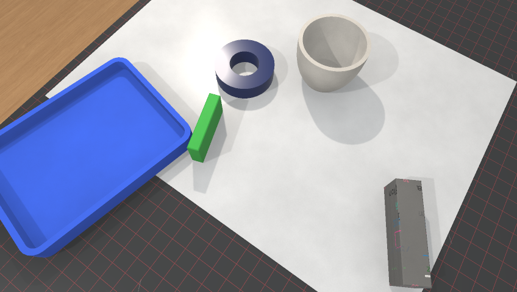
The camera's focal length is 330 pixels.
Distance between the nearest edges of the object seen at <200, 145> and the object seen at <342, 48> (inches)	3.4
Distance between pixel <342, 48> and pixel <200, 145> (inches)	7.5
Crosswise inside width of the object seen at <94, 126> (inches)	4.7
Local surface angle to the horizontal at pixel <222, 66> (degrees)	0
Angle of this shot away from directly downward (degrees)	23
